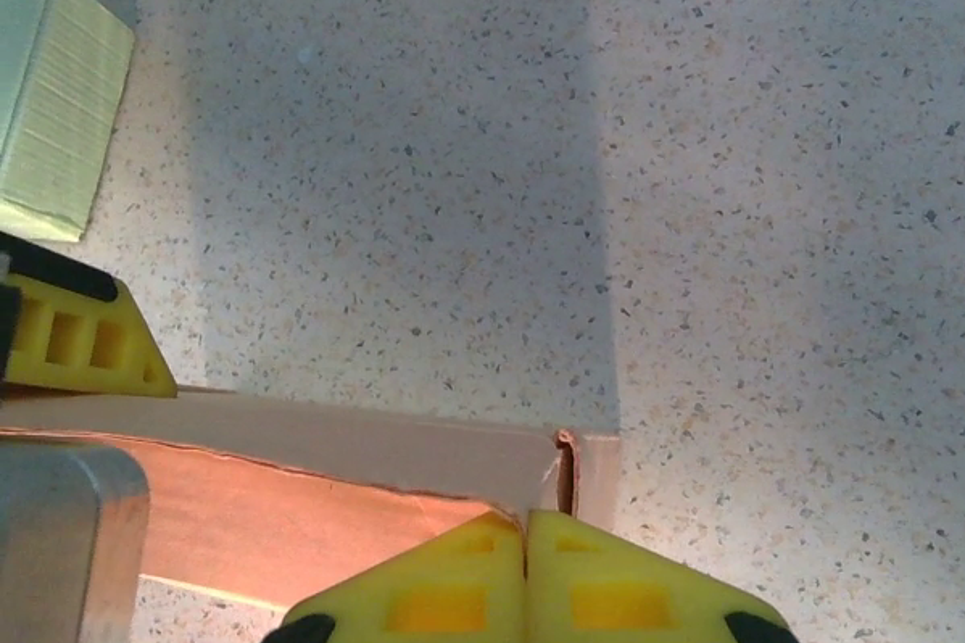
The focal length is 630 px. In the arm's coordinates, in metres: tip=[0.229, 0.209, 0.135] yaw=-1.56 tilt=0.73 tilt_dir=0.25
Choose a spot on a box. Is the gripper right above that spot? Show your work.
Box: at (281, 498)
Where the gripper would land: (603, 504)
Offset right in the picture ≈ -0.050 m
Offset up in the picture ≈ 0.007 m
Picture right, in the arm's axes = (cos(yaw), sin(yaw)) = (cos(-1.56), sin(-1.56)) = (0.011, -1.000)
Picture up, in the arm's axes = (-sin(yaw), cos(yaw)) = (1.000, 0.011)
Move = offset right * picture right + offset up * picture up = -0.050 * (0.011, -1.000) + 0.007 * (1.000, 0.011) = (0.006, 0.050) m
New position = tip + move = (0.229, 0.209) + (0.006, 0.050) = (0.235, 0.259) m
Length of the move = sqrt(0.006^2 + 0.050^2) = 0.050 m
Lined up (within 0.02 m)? 0.050 >= 0.02, so no
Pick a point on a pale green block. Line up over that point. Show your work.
Pale green block: at (66, 49)
Where the gripper would land: (603, 504)
Offset right in the picture ≈ -0.217 m
Offset up in the picture ≈ 0.187 m
Picture right, in the arm's axes = (cos(yaw), sin(yaw)) = (cos(-1.56), sin(-1.56)) = (0.011, -1.000)
Picture up, in the arm's axes = (-sin(yaw), cos(yaw)) = (1.000, 0.011)
Move = offset right * picture right + offset up * picture up = -0.217 * (0.011, -1.000) + 0.187 * (1.000, 0.011) = (0.185, 0.219) m
New position = tip + move = (0.229, 0.209) + (0.185, 0.219) = (0.414, 0.428) m
Length of the move = sqrt(0.185^2 + 0.219^2) = 0.287 m
Lined up before moving (within 0.02 m)? 0.287 >= 0.02, so no
